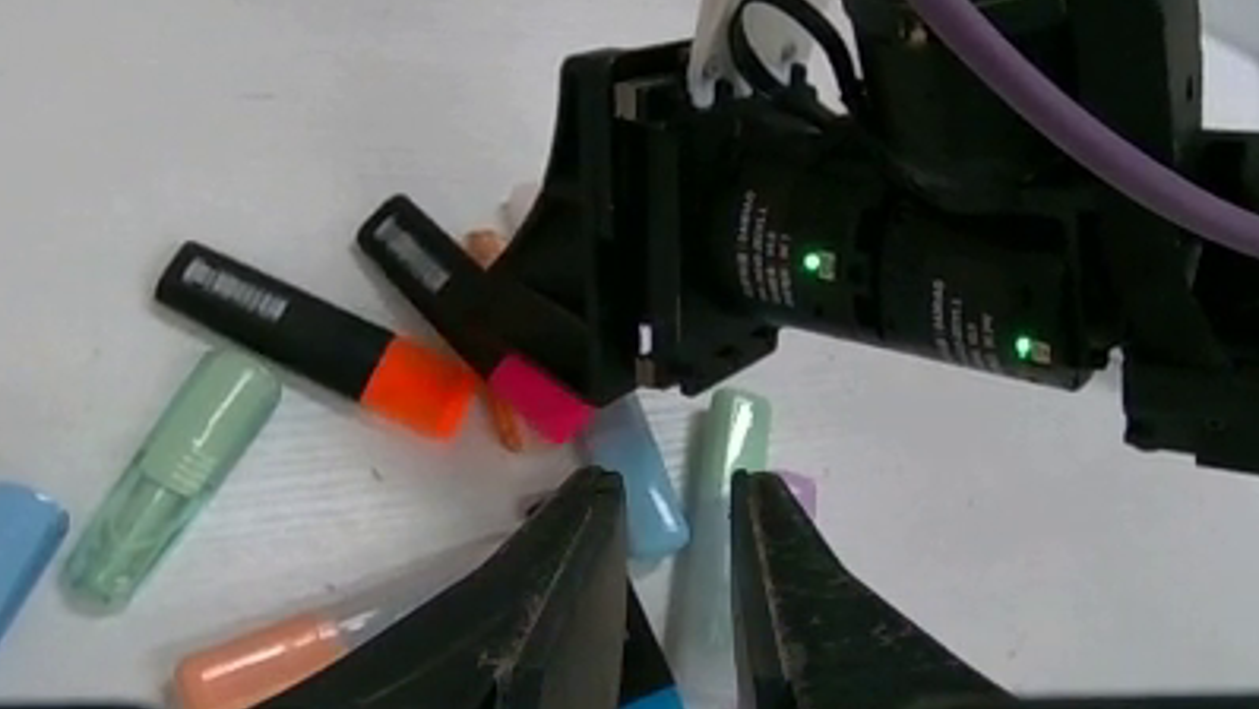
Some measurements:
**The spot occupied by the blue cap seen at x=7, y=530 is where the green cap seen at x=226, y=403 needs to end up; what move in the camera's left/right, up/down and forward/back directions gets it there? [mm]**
left: 45, down: 34, back: 40

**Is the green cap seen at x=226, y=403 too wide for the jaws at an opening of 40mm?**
Nope

